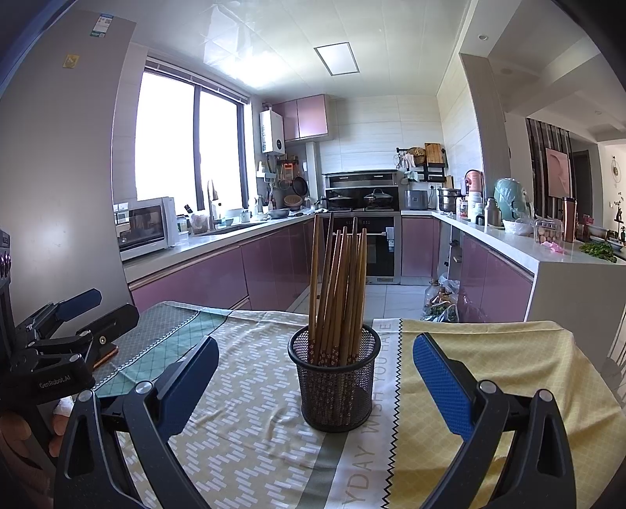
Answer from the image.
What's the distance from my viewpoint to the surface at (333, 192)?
Roughly 269.0 centimetres.

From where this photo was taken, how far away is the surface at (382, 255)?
Roughly 241.8 centimetres.

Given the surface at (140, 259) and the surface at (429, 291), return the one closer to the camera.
The surface at (140, 259).

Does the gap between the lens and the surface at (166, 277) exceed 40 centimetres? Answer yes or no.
Yes.

